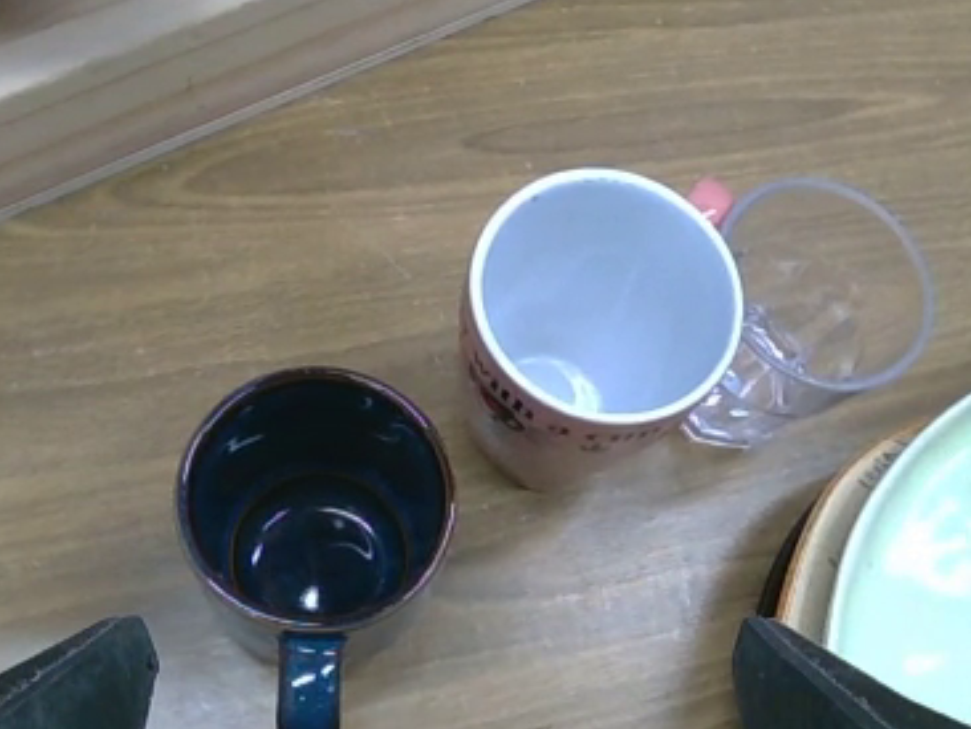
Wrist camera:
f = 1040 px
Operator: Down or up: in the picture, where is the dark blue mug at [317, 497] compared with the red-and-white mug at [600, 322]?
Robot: down
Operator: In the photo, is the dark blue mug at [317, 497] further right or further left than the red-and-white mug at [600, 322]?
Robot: left
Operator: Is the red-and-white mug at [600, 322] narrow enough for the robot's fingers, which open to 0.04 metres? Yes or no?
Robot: no
